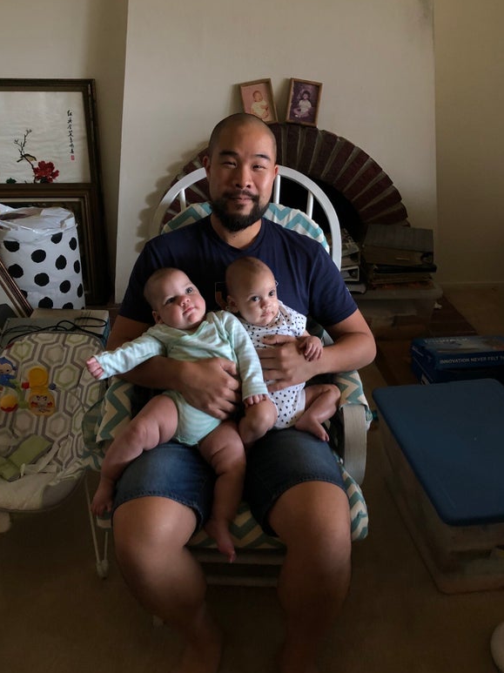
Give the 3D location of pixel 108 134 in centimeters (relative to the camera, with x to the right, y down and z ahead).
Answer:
(-72, -102, 268)

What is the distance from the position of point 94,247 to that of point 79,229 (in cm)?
12

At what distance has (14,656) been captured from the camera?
1345mm

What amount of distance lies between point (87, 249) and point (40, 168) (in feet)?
1.49

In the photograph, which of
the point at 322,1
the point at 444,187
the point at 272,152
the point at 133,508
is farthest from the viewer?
the point at 444,187

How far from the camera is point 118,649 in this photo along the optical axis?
1360 millimetres

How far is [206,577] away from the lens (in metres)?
1.42

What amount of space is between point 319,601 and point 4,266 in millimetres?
1944

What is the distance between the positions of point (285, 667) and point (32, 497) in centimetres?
74

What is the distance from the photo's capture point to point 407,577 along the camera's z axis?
156cm

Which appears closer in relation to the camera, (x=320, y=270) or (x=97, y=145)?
(x=320, y=270)

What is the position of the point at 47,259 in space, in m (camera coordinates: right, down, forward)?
(-0.93, -0.35, 2.42)

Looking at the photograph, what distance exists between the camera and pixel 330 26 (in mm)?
2394

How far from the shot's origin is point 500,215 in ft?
9.91

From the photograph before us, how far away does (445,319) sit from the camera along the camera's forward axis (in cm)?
286

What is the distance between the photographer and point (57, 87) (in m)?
2.55

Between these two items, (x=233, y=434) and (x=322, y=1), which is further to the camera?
(x=322, y=1)

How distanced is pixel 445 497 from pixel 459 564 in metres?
0.29

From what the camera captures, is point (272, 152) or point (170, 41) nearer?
point (272, 152)

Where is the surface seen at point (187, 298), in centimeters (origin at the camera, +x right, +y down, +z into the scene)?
(-15, -9, 127)

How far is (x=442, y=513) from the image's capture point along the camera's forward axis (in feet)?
4.38

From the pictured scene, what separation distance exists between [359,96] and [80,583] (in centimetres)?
228

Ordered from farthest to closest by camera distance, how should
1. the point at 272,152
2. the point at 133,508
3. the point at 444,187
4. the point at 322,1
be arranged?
1. the point at 444,187
2. the point at 322,1
3. the point at 272,152
4. the point at 133,508
